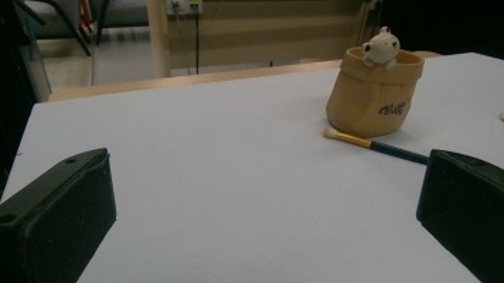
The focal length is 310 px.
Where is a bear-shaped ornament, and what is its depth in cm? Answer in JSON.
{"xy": [382, 47], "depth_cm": 26.8}
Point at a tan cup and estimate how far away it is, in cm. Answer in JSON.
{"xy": [367, 108], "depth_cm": 30.0}
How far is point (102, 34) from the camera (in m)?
3.76
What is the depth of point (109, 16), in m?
3.39
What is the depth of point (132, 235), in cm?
20.2
